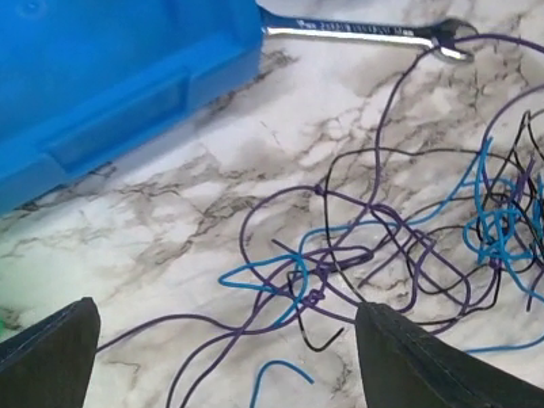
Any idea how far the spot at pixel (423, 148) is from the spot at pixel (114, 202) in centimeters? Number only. 17.3
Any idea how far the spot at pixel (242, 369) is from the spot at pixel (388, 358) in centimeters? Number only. 14.6
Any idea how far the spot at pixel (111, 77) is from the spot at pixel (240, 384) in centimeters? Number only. 17.7
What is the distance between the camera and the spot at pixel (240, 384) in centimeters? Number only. 25.0
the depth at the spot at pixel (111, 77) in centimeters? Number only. 29.3
